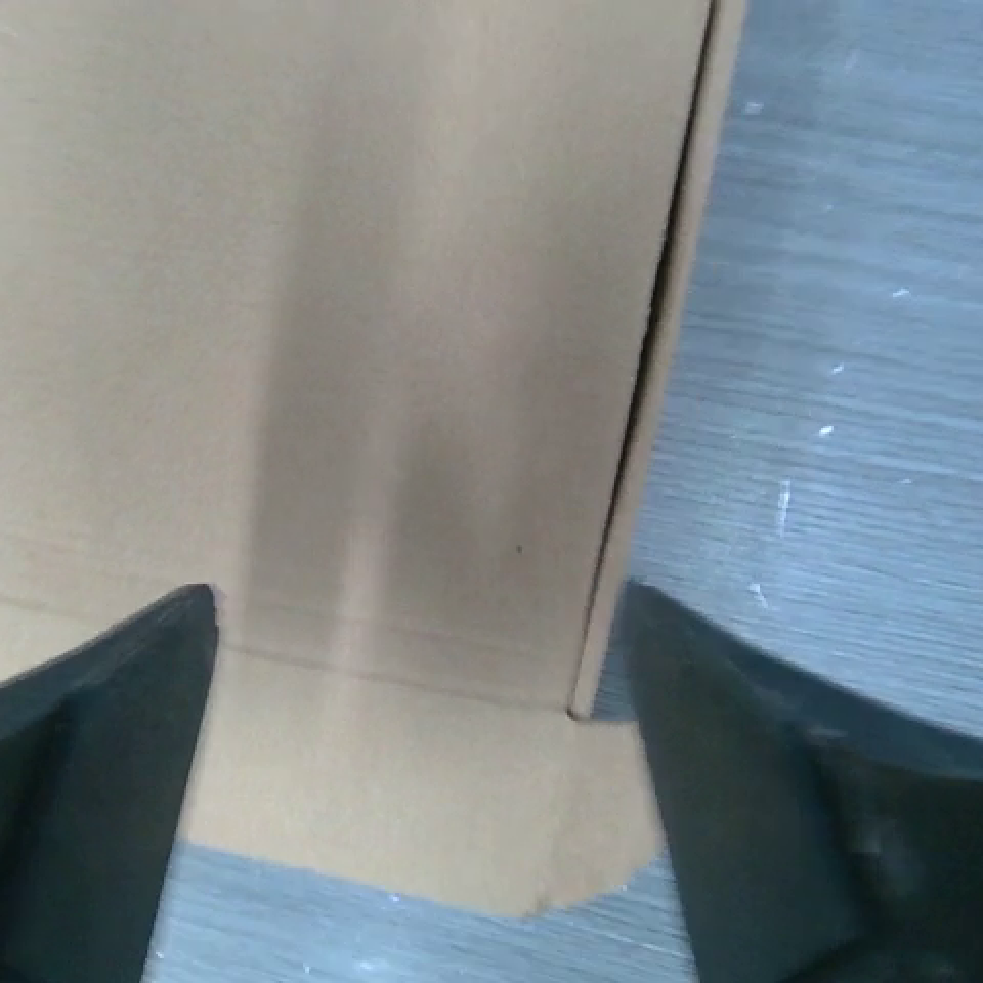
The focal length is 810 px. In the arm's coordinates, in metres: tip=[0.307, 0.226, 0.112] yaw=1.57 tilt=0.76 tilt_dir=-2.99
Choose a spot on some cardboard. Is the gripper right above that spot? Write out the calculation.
Cardboard: pixel (254, 297)
Going straight down, the gripper lands at: (436, 559)
Gap right in the image ≈ -0.042 m
Gap up in the image ≈ 0.060 m
Image right, in the arm's axes = (cos(yaw), sin(yaw)) = (cos(1.57), sin(1.57)) = (0.001, 1.000)
Image up, in the arm's axes = (-sin(yaw), cos(yaw)) = (-1.000, 0.001)
Move = gap right × image right + gap up × image up = -0.042 × (0.001, 1.000) + 0.060 × (-1.000, 0.001) = (-0.060, -0.042) m
New position = tip + move = (0.307, 0.226) + (-0.060, -0.042) = (0.247, 0.184) m
Length of the move = √((-0.060)² + (-0.042)²) = 0.073 m
Lined up (within 0.02 m)? 0.073 ≥ 0.02, so no
